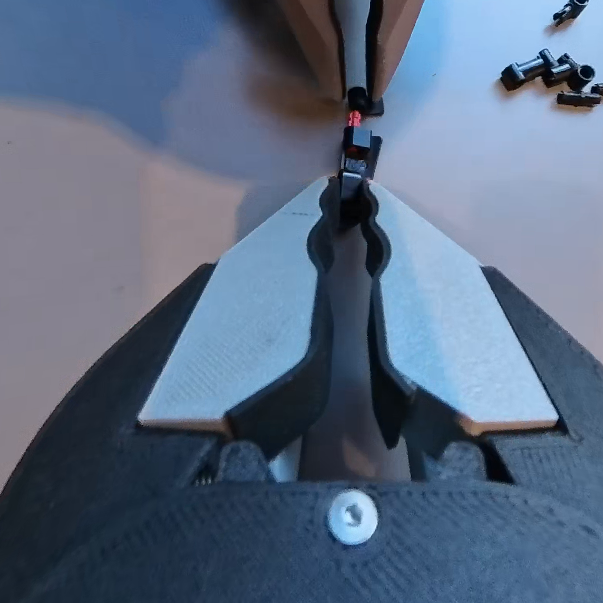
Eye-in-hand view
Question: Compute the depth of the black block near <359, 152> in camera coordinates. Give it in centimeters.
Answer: Approximately 14.5 cm.

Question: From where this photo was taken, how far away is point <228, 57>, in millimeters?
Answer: I'd say 157 mm.

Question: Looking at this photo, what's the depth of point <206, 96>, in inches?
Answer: 6.2 in from the camera.

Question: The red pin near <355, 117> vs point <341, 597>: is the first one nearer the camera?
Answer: No

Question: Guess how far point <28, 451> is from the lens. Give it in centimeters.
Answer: That's 7.1 cm.

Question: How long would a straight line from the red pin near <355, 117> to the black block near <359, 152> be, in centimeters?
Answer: I'd say 1.4 cm.

